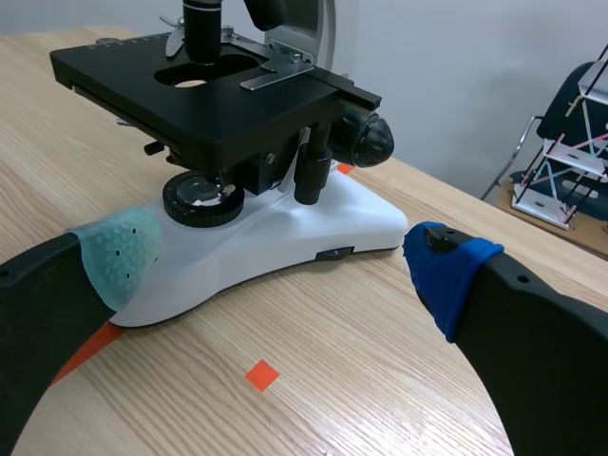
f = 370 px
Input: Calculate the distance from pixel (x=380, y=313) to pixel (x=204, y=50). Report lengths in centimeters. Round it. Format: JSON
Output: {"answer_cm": 26}
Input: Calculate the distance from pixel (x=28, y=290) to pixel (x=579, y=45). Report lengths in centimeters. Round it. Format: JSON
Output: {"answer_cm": 142}
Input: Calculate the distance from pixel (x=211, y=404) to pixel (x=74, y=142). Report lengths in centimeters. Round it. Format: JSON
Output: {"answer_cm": 38}
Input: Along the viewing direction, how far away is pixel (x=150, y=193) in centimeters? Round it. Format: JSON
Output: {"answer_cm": 42}
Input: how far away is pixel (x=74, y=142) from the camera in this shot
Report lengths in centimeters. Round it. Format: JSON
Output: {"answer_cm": 46}
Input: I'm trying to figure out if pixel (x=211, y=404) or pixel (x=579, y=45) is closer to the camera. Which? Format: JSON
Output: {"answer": "pixel (x=211, y=404)"}
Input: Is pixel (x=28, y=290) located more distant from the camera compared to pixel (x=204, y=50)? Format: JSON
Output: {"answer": false}
